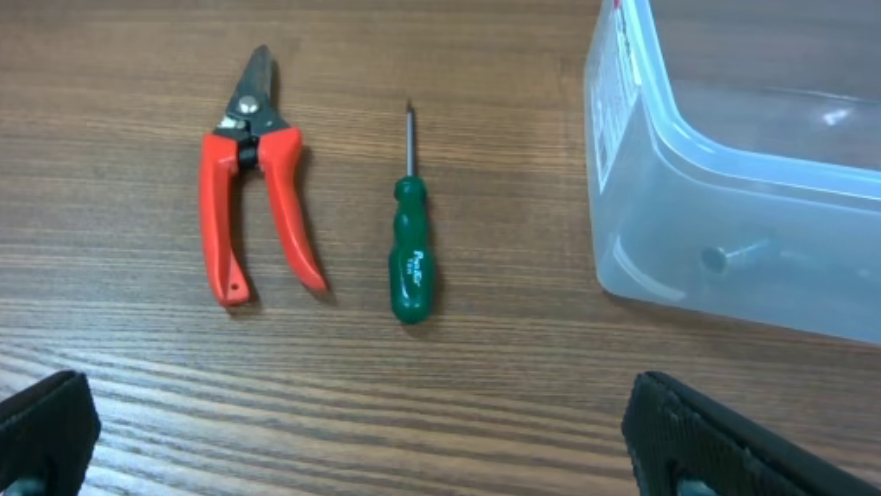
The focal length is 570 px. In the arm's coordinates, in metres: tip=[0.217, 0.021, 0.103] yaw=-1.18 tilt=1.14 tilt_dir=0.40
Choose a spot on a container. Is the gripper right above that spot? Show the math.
Container: at (751, 73)
Spot straight below the gripper: below the picture
Error right in the picture ≈ 0.219 m
Error up in the picture ≈ 0.225 m
Picture right, in the arm's axes = (cos(yaw), sin(yaw)) = (cos(-1.18), sin(-1.18)) = (0.381, -0.925)
Picture up, in the arm's axes = (-sin(yaw), cos(yaw)) = (0.925, 0.381)
Move = error right * picture right + error up * picture up = 0.219 * (0.381, -0.925) + 0.225 * (0.925, 0.381) = (0.292, -0.117) m
Target = tip + move = (0.217, 0.021) + (0.292, -0.117) = (0.509, -0.096) m
Distance to move = sqrt(0.292^2 + (-0.117)^2) = 0.315 m
Lined up (within 0.02 m)? 0.315 >= 0.02, so no
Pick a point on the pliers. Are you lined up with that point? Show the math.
Pliers: at (254, 139)
Spot straight below the gripper: below the picture
Error right in the picture ≈ -0.058 m
Error up in the picture ≈ 0.170 m
Picture right, in the arm's axes = (cos(yaw), sin(yaw)) = (cos(-1.18), sin(-1.18)) = (0.381, -0.925)
Picture up, in the arm's axes = (-sin(yaw), cos(yaw)) = (0.925, 0.381)
Move = error right * picture right + error up * picture up = -0.058 * (0.381, -0.925) + 0.170 * (0.925, 0.381) = (0.135, 0.118) m
Target = tip + move = (0.217, 0.021) + (0.135, 0.118) = (0.352, 0.139) m
Distance to move = sqrt(0.135^2 + 0.118^2) = 0.179 m
Lined up (within 0.02 m)? 0.179 >= 0.02, so no
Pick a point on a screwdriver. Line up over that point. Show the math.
Screwdriver: at (411, 255)
Spot straight below the gripper: below the picture
Error right in the picture ≈ 0.019 m
Error up in the picture ≈ 0.096 m
Picture right, in the arm's axes = (cos(yaw), sin(yaw)) = (cos(-1.18), sin(-1.18)) = (0.381, -0.925)
Picture up, in the arm's axes = (-sin(yaw), cos(yaw)) = (0.925, 0.381)
Move = error right * picture right + error up * picture up = 0.019 * (0.381, -0.925) + 0.096 * (0.925, 0.381) = (0.096, 0.019) m
Target = tip + move = (0.217, 0.021) + (0.096, 0.019) = (0.313, 0.040) m
Distance to move = sqrt(0.096^2 + 0.019^2) = 0.098 m
Lined up before the move (within 0.02 m)? 0.098 >= 0.02, so no
